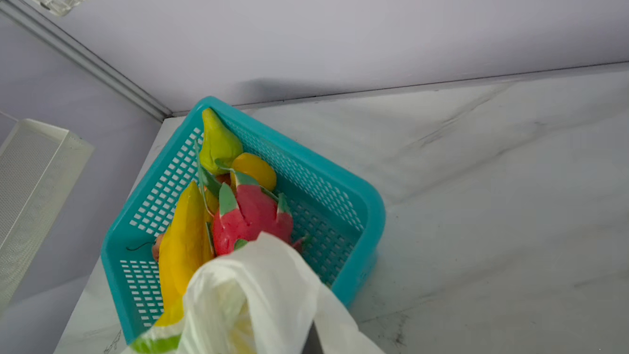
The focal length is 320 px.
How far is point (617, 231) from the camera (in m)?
0.241
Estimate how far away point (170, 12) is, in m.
0.463
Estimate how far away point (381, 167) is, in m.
0.377
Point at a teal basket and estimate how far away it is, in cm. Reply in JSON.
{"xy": [321, 180], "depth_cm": 31.0}
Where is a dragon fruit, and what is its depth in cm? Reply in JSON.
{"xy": [252, 213], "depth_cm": 34.0}
